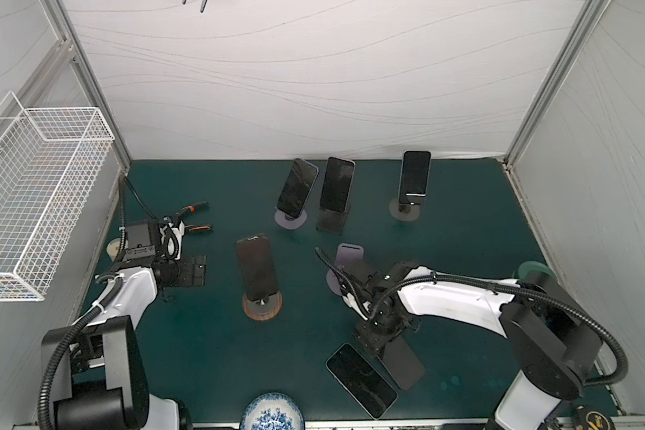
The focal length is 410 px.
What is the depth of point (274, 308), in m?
0.928
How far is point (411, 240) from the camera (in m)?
1.139
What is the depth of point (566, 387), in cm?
46.5
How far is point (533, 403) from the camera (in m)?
0.562
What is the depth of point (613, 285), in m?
0.665
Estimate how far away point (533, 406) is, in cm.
56.7
